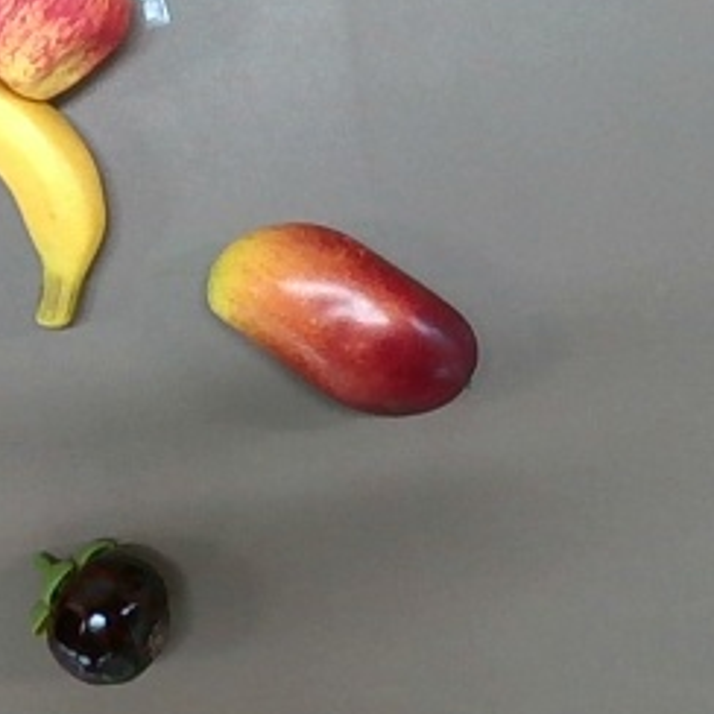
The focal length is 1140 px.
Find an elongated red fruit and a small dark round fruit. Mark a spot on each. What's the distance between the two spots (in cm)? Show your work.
Elongated red fruit: pixel (305, 291), depth ≈ 48.0 cm
Small dark round fruit: pixel (103, 615), depth ≈ 51.4 cm
Gap in the image plane ≈ 17.0 cm
Depth gap = 51.4 - 48.0 = 3.4 cm
Distance = sqrt(gap in the image plane^2 + depth gap^2) = sqrt(17.0^2 + 3.4^2) = 17.3 cm
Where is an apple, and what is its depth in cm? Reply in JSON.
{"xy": [39, 1], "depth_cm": 45.1}
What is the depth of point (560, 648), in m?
0.557
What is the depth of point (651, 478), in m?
0.539
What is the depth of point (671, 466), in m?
0.538
